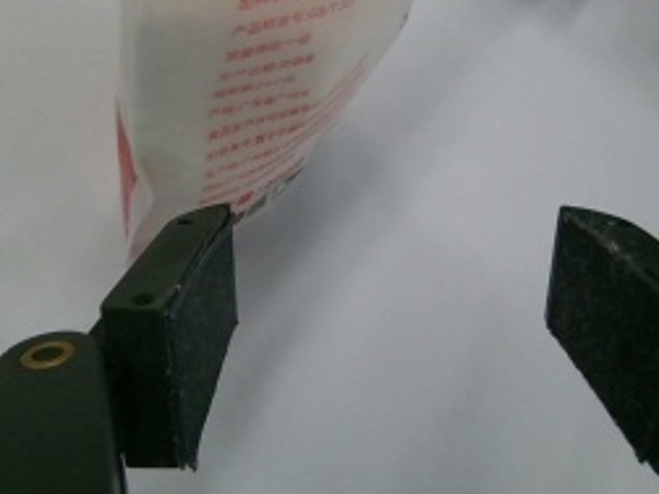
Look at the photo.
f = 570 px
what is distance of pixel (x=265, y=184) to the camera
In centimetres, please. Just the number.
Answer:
15.1
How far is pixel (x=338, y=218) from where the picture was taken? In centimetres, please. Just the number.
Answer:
20.0
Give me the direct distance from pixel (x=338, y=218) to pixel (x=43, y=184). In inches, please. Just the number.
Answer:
3.7
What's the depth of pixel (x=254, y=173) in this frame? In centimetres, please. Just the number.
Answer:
13.6
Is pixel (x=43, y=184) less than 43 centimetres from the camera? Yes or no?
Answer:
Yes
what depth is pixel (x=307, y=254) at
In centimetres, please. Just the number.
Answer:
19.0
